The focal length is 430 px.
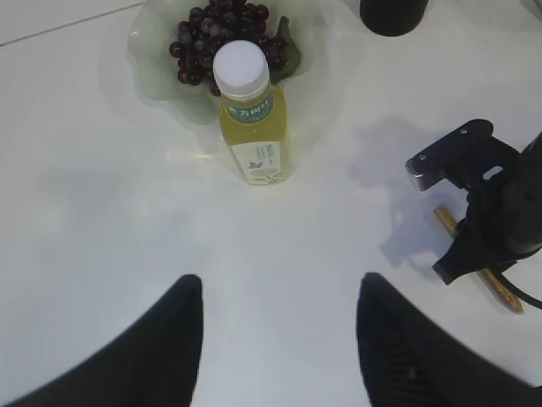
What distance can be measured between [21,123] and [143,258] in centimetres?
24.6

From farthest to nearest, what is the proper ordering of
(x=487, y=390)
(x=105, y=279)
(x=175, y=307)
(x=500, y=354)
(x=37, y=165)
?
(x=37, y=165) > (x=105, y=279) > (x=500, y=354) > (x=175, y=307) > (x=487, y=390)

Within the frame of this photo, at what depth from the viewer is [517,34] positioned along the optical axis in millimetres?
519

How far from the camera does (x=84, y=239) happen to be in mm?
498

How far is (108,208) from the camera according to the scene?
506mm

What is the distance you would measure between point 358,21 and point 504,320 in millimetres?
385

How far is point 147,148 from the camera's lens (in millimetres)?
522

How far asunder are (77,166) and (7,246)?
120 millimetres

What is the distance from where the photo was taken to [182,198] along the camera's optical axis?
19.74 inches

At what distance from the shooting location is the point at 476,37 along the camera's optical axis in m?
0.522

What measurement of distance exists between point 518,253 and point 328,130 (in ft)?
0.807

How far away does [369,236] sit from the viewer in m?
0.471

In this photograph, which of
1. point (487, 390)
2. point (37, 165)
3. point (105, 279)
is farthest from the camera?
point (37, 165)

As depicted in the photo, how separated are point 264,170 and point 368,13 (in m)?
0.247

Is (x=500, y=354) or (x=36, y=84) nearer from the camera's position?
(x=500, y=354)

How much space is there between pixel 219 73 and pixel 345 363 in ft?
1.012

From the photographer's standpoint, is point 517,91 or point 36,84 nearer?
point 517,91

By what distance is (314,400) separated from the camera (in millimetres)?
434

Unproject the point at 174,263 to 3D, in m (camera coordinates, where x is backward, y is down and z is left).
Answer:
(-0.482, 0.067, 0.107)

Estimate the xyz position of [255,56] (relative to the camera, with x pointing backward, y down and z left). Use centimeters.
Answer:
(-30.7, -10.6, 1.1)

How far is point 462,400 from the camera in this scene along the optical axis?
0.214 ft

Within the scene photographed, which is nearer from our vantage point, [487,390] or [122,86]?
[487,390]

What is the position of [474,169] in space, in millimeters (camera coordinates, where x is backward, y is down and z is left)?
(-331, -26, -156)
